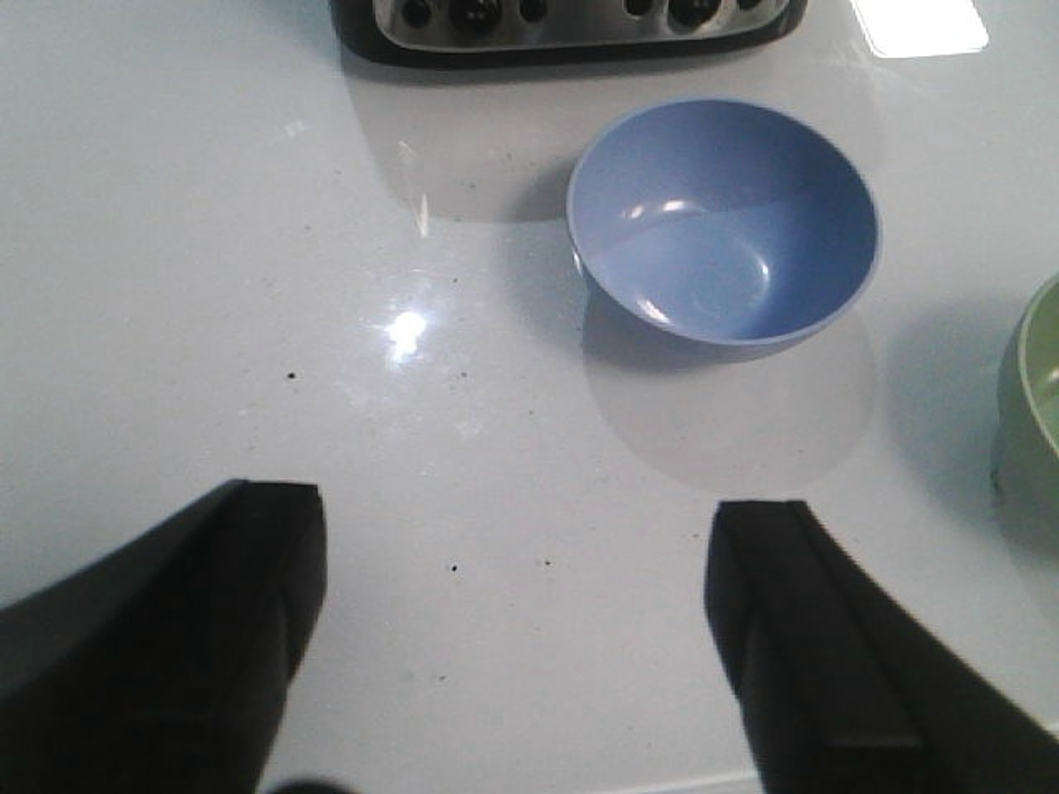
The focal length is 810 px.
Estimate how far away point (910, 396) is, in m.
0.37
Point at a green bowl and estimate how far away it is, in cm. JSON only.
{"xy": [1028, 389], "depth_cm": 30.3}
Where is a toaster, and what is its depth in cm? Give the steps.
Location: (391, 32)
Opposite edges: (340, 33), (785, 33)
Span in pixels = 785 - 340 = 445 px
Real span ≈ 24.1 cm
Distance from the camera = focal length · real span / span in pixels = 810 · 24.1 / 445 = 43.9 cm
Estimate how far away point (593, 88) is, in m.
0.46
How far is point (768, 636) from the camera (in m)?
0.08
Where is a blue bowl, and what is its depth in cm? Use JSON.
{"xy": [718, 219], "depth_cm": 40.4}
